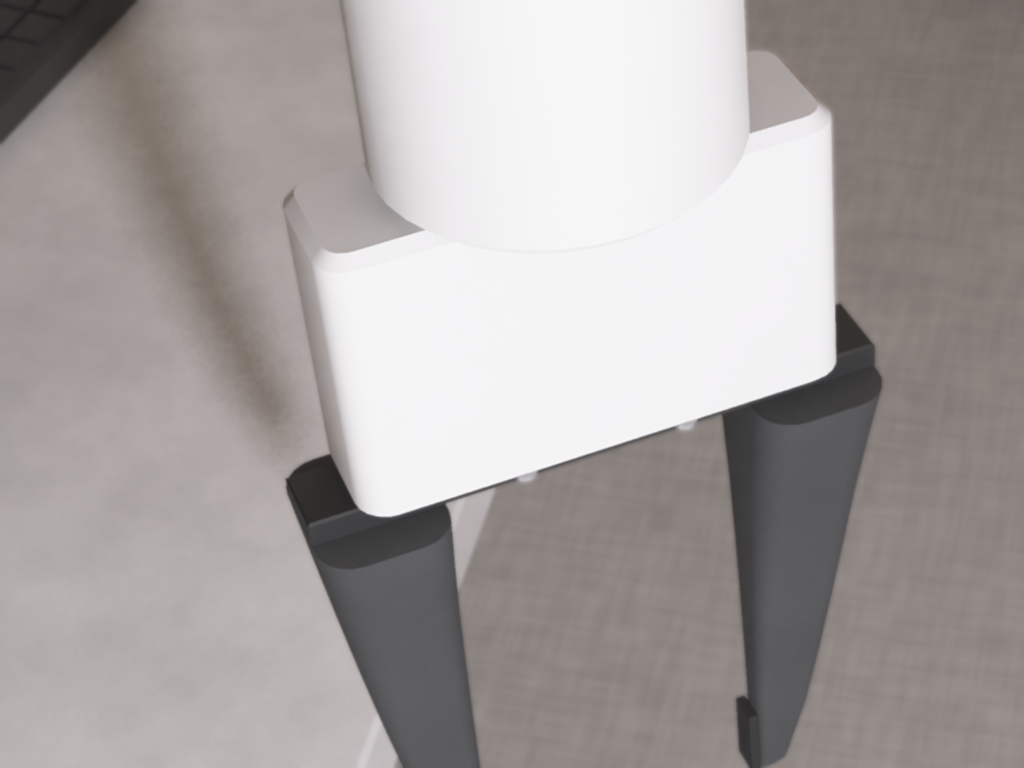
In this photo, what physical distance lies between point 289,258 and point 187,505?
13.1 centimetres

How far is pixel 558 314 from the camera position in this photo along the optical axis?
468mm

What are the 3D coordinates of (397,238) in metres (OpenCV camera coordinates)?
(-0.020, -0.026, 0.448)

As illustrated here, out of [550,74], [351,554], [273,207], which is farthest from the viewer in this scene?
[273,207]

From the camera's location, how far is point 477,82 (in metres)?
0.416

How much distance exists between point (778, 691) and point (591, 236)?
0.171 m

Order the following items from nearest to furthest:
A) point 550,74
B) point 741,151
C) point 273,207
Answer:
point 550,74 < point 741,151 < point 273,207

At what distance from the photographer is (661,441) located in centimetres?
175.6

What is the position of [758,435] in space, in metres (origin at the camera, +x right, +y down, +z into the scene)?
(0.050, 0.010, 0.512)

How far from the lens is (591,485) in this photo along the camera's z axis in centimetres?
172.9

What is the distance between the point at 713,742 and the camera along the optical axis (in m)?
1.558

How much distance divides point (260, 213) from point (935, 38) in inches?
47.61

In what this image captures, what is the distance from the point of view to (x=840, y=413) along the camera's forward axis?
0.506 m

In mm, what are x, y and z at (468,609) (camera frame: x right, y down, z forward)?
(-28, 148, 1654)

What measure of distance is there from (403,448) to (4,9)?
64.3cm

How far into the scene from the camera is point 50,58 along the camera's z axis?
1039mm

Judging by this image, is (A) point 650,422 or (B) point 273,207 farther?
(B) point 273,207

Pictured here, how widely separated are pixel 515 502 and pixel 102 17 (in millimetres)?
721

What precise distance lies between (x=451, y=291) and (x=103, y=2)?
2.125 feet

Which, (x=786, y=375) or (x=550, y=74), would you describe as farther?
(x=786, y=375)

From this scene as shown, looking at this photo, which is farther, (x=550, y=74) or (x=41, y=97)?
(x=41, y=97)

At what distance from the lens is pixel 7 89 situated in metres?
1.025

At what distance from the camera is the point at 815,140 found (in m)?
0.466
